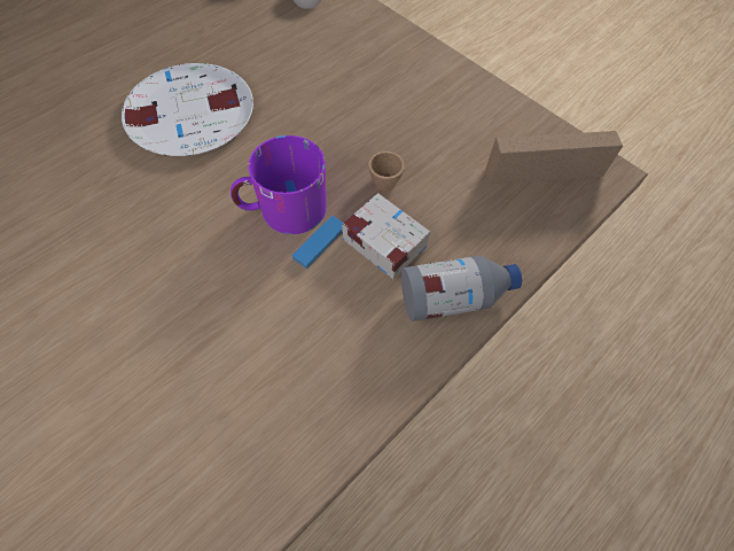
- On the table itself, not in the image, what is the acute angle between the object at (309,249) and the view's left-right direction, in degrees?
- ~52°
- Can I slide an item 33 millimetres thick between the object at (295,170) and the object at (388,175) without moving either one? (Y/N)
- Y
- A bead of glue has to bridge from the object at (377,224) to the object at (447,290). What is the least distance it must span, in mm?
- ~9 millimetres
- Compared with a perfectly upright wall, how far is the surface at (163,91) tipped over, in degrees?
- ~88°
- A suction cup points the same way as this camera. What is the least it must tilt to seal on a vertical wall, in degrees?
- ~61°
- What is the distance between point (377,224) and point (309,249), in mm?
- ~93 millimetres
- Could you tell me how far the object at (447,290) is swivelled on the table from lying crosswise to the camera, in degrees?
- ~11°
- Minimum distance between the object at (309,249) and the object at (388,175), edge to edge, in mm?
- ~74 millimetres
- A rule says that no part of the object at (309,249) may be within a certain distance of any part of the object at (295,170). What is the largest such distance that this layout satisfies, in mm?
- ~9 millimetres
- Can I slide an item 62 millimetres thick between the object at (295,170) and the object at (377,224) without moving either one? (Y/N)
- N
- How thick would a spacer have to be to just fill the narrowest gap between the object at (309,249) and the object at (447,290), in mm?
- ~105 millimetres
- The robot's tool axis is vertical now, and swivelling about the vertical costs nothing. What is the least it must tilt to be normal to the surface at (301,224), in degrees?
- ~88°
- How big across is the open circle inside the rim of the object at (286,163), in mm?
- ~88 millimetres
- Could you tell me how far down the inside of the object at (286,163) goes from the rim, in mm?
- ~81 millimetres
